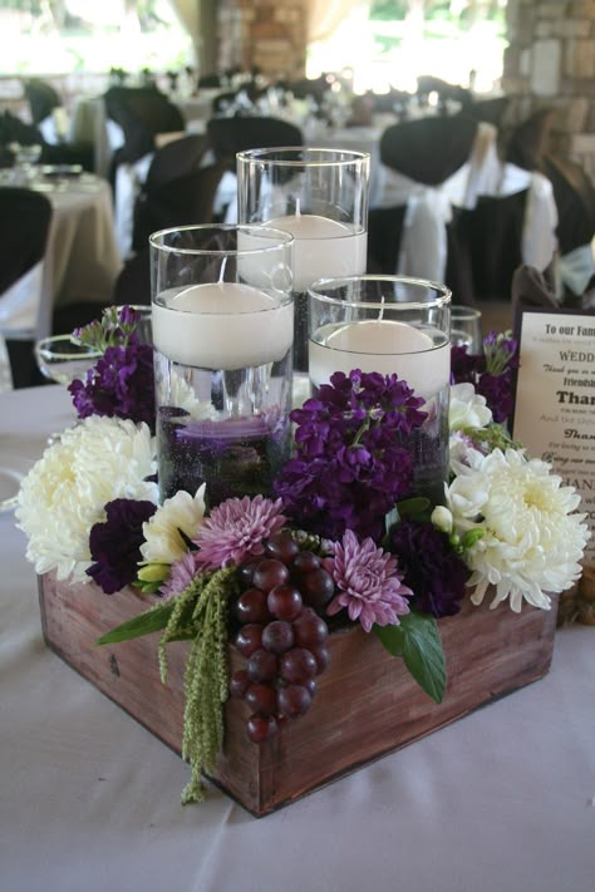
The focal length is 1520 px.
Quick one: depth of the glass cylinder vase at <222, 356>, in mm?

938 mm

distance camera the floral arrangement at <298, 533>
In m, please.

0.925 m

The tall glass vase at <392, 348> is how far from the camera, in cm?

95.5 cm

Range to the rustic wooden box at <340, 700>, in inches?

35.9 in

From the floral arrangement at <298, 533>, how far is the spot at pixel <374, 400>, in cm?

9.6 cm

